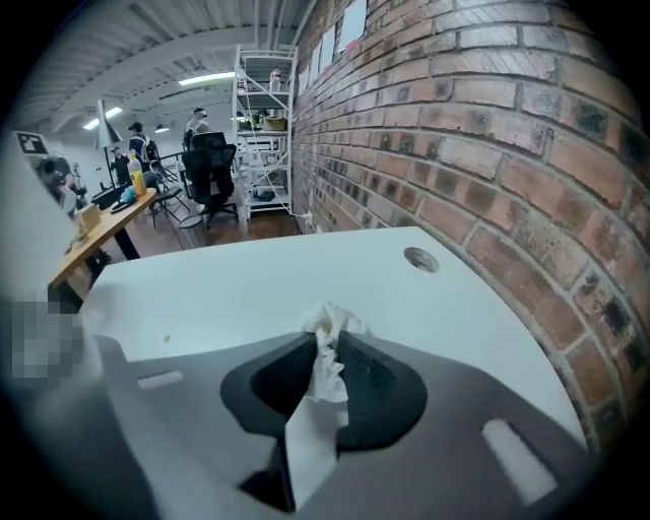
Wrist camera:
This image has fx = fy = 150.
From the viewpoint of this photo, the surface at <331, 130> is 60.8 cm away.
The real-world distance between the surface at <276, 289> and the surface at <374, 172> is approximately 44.1 cm.
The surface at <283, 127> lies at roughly 138.9 cm from the camera.
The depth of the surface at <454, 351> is 10.5 cm.
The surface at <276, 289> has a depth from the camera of 14.7 cm.
